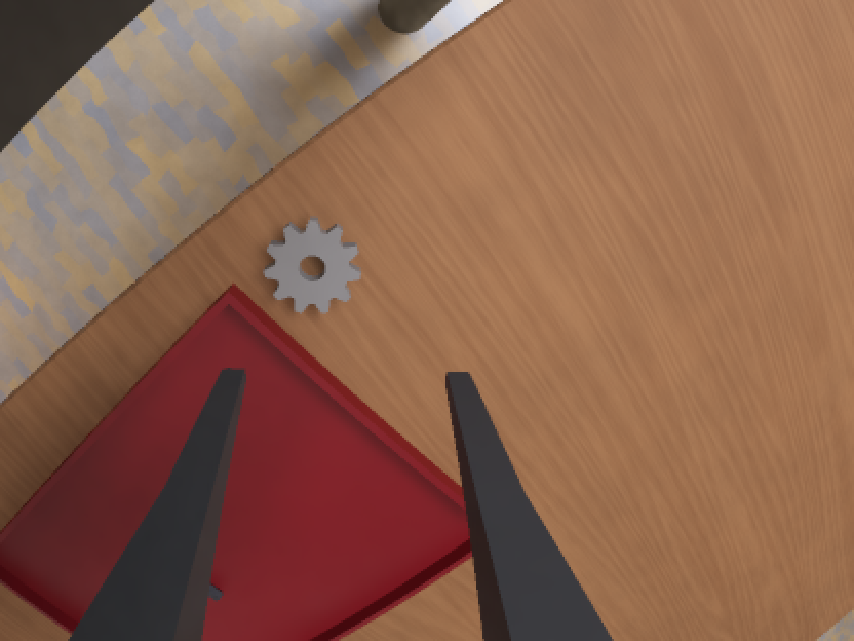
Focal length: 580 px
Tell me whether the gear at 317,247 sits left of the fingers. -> Yes
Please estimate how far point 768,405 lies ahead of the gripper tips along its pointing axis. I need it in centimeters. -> 9.4 centimeters
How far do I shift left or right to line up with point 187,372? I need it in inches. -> Left 3.2 inches
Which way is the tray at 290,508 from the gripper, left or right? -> Left
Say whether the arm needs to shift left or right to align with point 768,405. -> Right
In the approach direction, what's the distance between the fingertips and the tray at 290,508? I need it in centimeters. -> 7.5 centimeters
